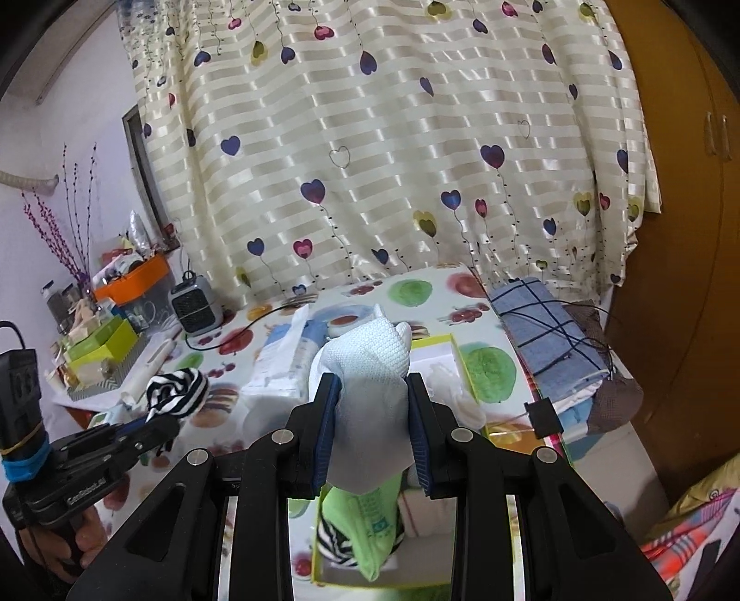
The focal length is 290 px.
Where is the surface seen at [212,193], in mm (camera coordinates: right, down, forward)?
(-403, -301, 614)

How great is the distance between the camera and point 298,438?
77 mm

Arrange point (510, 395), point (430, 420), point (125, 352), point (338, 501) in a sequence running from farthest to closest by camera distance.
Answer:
point (125, 352) > point (510, 395) > point (338, 501) > point (430, 420)

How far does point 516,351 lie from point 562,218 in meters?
0.530

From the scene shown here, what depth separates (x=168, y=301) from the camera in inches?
31.39

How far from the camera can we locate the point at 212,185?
0.601 m

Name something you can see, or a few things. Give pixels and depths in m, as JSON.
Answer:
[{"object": "green sock", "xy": [366, 513], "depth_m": 0.182}, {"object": "yellow-green box", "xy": [456, 349], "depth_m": 0.334}]

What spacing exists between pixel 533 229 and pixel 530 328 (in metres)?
0.274

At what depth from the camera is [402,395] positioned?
0.355ft

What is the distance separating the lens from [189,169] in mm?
542

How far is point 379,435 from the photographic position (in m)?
0.106

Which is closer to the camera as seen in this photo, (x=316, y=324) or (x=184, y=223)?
(x=316, y=324)

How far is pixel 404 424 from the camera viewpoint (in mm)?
108

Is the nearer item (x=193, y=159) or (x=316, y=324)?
(x=316, y=324)

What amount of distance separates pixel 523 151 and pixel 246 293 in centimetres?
83.8

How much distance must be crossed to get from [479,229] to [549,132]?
1.113 ft

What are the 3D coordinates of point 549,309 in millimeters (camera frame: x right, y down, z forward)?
(453, -2, 610)

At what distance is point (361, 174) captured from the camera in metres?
0.606
